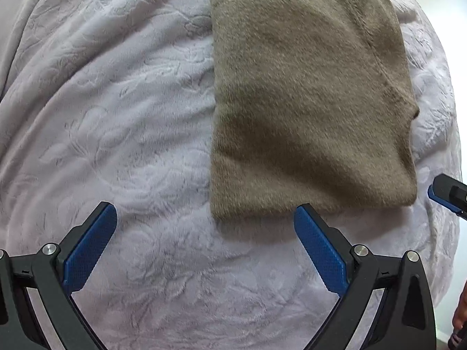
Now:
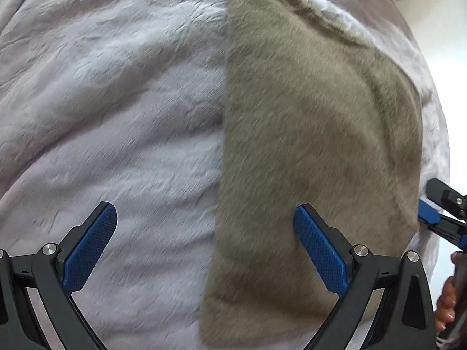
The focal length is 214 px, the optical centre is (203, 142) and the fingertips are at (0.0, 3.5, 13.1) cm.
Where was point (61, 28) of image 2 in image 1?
out of view
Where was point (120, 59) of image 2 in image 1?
out of view
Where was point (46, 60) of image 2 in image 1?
[76, 15]
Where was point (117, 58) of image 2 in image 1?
out of view
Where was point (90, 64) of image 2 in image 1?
[112, 6]
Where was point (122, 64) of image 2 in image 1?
[135, 1]
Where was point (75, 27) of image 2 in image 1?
out of view
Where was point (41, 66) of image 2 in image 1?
[72, 19]
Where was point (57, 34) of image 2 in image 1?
out of view
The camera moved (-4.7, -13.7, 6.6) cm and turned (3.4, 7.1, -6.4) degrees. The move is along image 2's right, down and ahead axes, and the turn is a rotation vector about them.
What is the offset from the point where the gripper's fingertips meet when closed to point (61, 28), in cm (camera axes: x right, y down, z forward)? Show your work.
Match in image 1: out of view, so can't triangulate
Estimated depth ≈ 14.7 cm
Right of the camera ≈ -13.4 cm
Down from the camera ≈ -10.7 cm
Offset = (right, down, depth) − fingertips = (-13.4, -10.7, 14.7) − (0.0, 3.5, 13.1) = (-13.4, -14.2, 1.6) cm
Would closing now pinch that exact spot? no
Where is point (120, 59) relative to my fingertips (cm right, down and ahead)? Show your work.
Match in image 1: out of view, so can't triangulate
Estimated depth ≈ 14.5 cm
Right of the camera ≈ -6.3 cm
Down from the camera ≈ -6.2 cm
Offset = (right, down, depth) − fingertips = (-6.3, -6.2, 14.5) − (0.0, 3.5, 13.1) = (-6.3, -9.7, 1.4) cm
Would closing now pinch that exact spot? no
